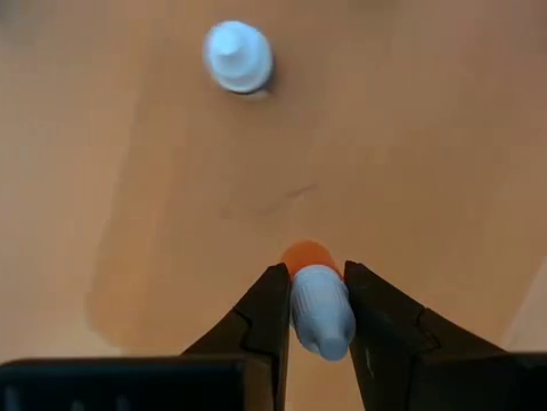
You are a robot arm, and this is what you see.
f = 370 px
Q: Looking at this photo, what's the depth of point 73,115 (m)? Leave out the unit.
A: 0.144
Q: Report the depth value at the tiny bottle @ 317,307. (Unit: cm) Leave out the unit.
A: 8.3
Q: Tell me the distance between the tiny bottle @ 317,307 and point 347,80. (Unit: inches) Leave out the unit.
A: 3.4
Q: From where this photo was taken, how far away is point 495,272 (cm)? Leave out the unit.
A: 14.3
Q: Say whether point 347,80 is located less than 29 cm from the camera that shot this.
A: Yes
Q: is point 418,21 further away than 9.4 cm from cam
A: Yes
